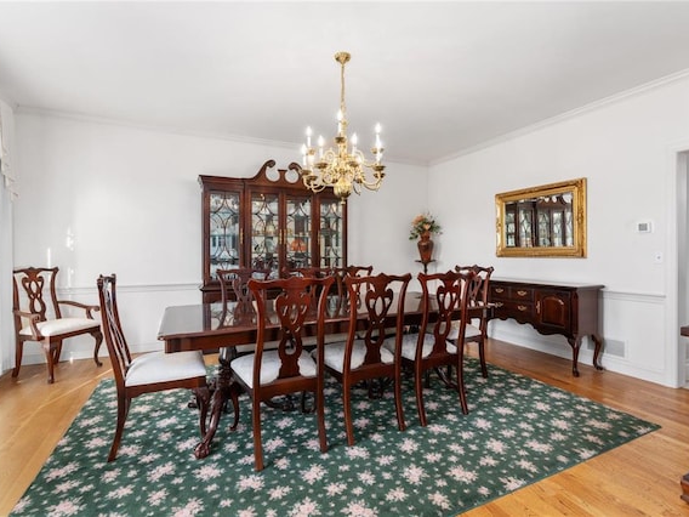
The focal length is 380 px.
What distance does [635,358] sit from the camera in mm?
3313

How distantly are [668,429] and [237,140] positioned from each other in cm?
473

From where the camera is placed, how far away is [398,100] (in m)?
3.45

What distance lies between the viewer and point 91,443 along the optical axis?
7.36 ft

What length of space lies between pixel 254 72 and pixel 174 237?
2.20 meters

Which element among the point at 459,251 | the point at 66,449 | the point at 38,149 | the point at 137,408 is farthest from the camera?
the point at 459,251

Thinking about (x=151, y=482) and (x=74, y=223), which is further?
(x=74, y=223)

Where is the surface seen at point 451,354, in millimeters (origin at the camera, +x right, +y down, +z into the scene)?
(751, 673, 2621)

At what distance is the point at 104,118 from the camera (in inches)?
156

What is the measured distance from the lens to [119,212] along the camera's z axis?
4080 mm

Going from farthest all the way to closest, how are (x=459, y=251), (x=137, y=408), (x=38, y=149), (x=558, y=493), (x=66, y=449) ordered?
(x=459, y=251), (x=38, y=149), (x=137, y=408), (x=66, y=449), (x=558, y=493)

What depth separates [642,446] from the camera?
2.16m

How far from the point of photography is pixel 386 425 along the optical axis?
2.43 meters

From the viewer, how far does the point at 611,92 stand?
330cm

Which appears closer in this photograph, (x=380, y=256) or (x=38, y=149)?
(x=38, y=149)

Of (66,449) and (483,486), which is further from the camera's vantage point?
(66,449)

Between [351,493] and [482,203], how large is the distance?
4003 mm

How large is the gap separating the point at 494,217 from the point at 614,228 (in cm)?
140

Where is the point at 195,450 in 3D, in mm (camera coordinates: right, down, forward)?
(-813, 1054, 2080)

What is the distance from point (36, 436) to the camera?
235cm

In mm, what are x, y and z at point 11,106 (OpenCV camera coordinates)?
(-3092, -1415, 3556)

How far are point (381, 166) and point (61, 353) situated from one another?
3.73 metres

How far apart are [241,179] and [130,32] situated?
191 cm
